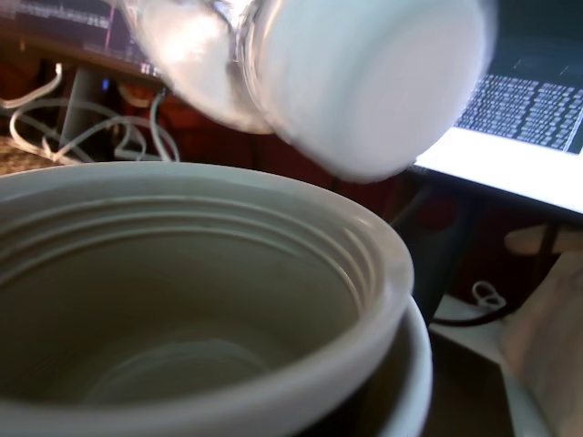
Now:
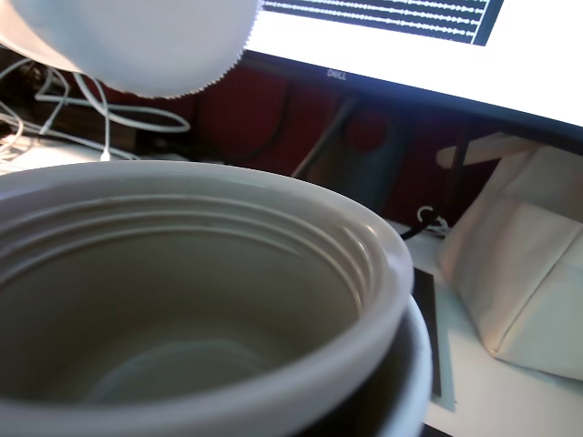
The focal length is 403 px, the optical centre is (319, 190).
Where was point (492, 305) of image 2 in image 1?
[561, 397]
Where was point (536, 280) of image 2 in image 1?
out of view
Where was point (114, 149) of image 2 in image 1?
hidden
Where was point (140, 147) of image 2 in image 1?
hidden
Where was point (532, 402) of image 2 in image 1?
out of view
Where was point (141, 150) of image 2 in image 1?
hidden
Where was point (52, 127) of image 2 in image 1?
hidden
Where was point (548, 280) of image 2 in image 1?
out of view
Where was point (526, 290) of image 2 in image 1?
out of view
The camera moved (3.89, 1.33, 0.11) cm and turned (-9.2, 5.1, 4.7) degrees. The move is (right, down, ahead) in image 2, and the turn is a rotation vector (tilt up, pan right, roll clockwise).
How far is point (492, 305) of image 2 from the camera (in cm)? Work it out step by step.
Match in image 1: (561, 397)
Lens distortion: too large to triangulate
Depth: about 26.8 cm
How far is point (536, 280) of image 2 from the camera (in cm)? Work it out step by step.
Match in image 1: out of view, so can't triangulate
Depth: about 23.6 cm
